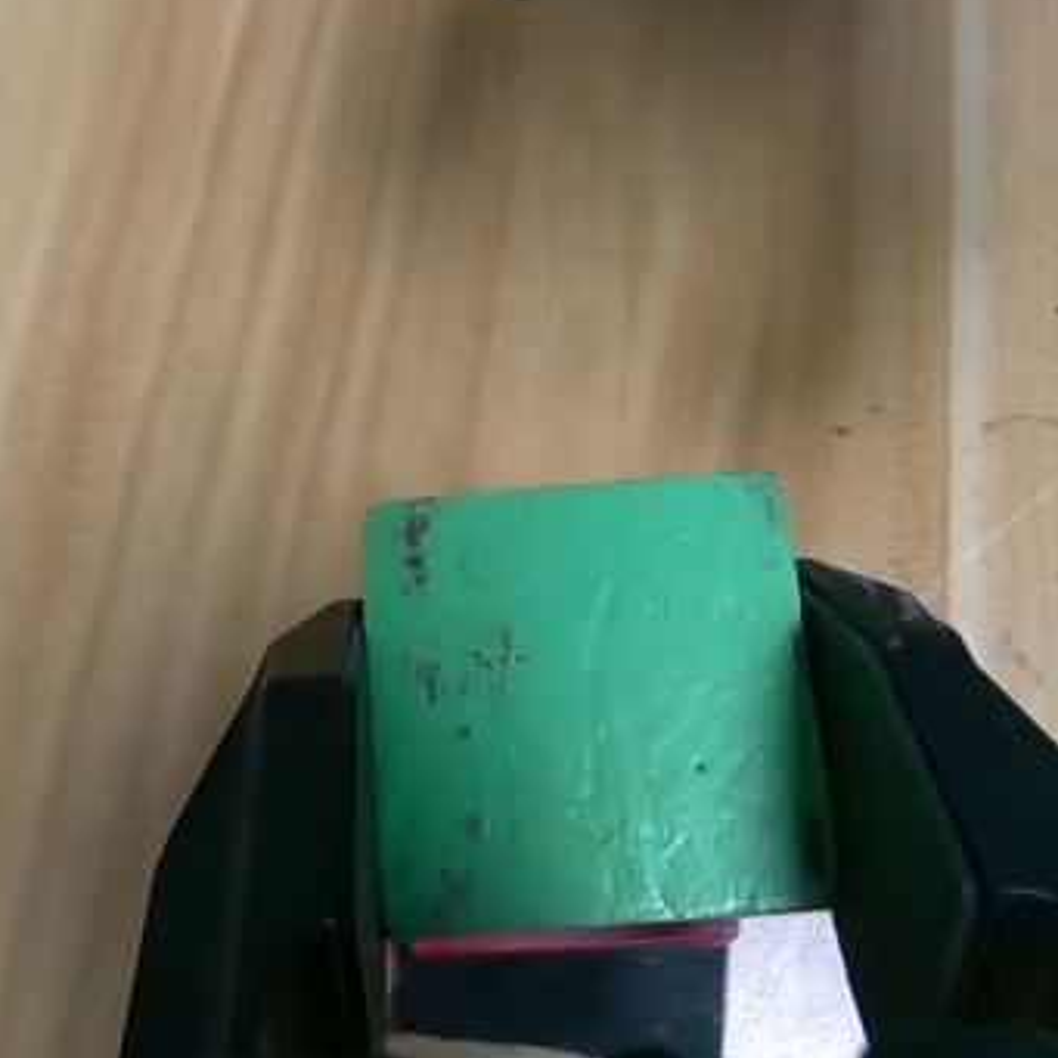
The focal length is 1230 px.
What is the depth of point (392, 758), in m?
0.12
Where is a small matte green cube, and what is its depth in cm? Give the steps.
Location: (597, 758)
Opposite edges: (575, 489), (610, 922)
Apparent size = √((610 - 575)² + (922 - 489)²) = 434 px
Physical size ≈ 4.2 cm
Distance = focal length · physical size / apparent size = 1230 · 4.2 / 434 = 11.9 cm
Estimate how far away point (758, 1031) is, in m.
0.18
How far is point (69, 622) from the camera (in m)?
0.20
